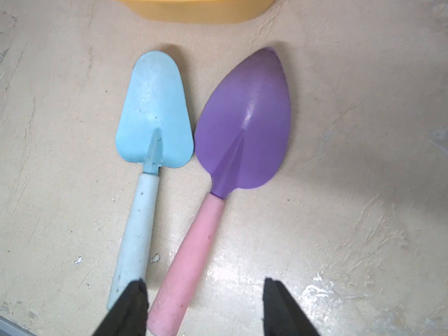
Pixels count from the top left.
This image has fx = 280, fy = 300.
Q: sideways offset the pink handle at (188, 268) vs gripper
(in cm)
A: Best guess: 1.2 cm left.
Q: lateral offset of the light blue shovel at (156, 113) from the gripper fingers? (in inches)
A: Should be 1.7 in left.
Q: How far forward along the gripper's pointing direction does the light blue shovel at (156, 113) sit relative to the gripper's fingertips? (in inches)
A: Estimated 6.6 in.
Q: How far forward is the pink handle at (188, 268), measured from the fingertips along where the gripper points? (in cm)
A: Approximately 8.5 cm.
